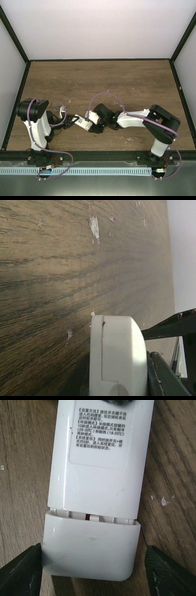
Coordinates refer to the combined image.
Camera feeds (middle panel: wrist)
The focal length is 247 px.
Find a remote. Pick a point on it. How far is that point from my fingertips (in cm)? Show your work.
Where the fingertips would meet: at (120, 368), depth: about 9.5 cm
Remote: at (116, 357), depth: about 7.3 cm
Ahead = object depth - fingertip depth = 7.3 - 9.5 = -2.2 cm
Right of the fingertips: about -0.1 cm
Down from the fingertips: about -1.1 cm
Total distance = sqrt(ahead^2 + right^2 + down^2) = sqrt((-2.2)^2 + (-0.1)^2 + (-1.1)^2) = 2.5 cm
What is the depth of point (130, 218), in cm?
27.9
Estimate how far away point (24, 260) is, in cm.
9.6
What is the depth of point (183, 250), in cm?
77.6
